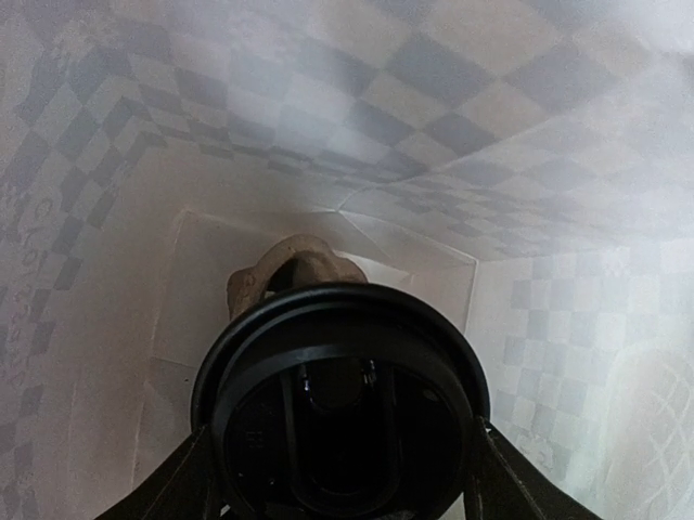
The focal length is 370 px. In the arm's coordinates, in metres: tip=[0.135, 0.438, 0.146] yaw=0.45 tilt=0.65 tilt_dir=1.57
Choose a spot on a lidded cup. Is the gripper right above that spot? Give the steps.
Lidded cup: pixel (338, 314)
Where the gripper would land: (342, 446)
Error right in the picture ≈ -0.003 m
Error up in the picture ≈ 0.037 m
Picture right, in the arm's axes = (cos(yaw), sin(yaw)) = (cos(0.45), sin(0.45)) = (0.900, 0.435)
Picture up, in the arm's axes = (-sin(yaw), cos(yaw)) = (-0.435, 0.900)
Move = error right · picture right + error up · picture up = -0.003 · (0.900, 0.435) + 0.037 · (-0.435, 0.900) = (-0.019, 0.032) m
Goal = tip + move = (0.135, 0.438) + (-0.019, 0.032) = (0.116, 0.470) m
Distance to move = √((-0.019)² + 0.032²) = 0.037 m
Lined up (within 0.02 m)? 0.037 ≥ 0.02, so no
